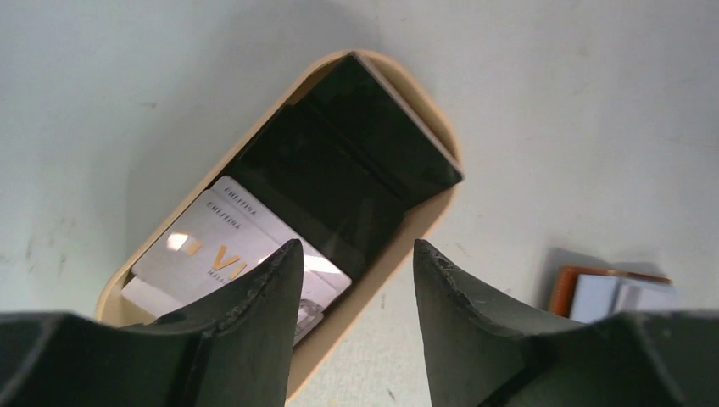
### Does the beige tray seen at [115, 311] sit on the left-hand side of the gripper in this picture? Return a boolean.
True

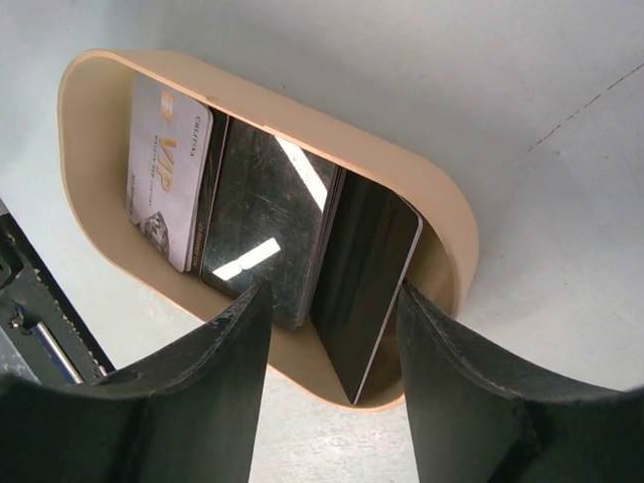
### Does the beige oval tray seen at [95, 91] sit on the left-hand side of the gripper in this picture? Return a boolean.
True

